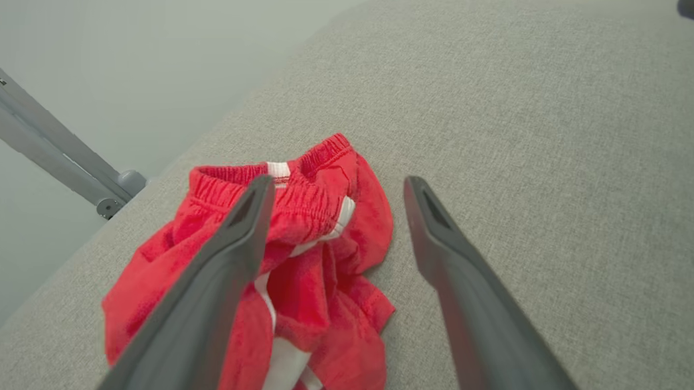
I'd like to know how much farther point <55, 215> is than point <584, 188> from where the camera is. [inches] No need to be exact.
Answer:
About 11 inches.
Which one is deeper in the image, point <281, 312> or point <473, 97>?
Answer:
Point <473, 97>.
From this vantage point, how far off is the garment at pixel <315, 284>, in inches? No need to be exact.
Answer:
About 6 inches.
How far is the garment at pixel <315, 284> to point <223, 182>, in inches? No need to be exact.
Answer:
About 3 inches.
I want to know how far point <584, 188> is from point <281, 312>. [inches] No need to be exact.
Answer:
About 9 inches.
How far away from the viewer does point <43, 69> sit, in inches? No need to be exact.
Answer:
About 17 inches.
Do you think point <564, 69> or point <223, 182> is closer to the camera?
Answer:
Point <223, 182>.
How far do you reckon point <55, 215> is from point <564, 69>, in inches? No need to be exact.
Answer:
About 30 inches.
